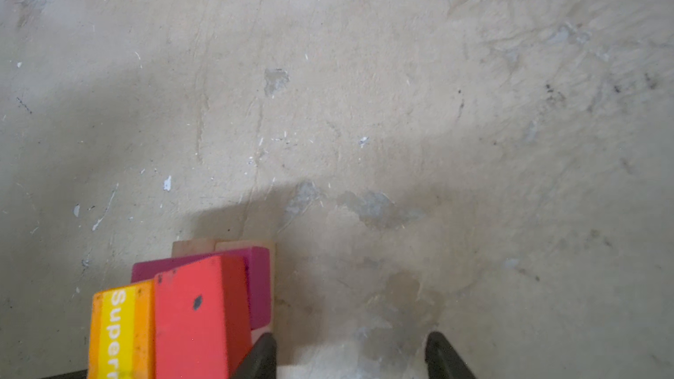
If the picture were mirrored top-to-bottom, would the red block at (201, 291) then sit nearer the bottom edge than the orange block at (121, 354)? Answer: Yes.
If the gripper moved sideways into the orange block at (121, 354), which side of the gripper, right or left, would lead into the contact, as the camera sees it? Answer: Left.
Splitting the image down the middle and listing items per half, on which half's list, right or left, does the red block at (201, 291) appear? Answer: Left.
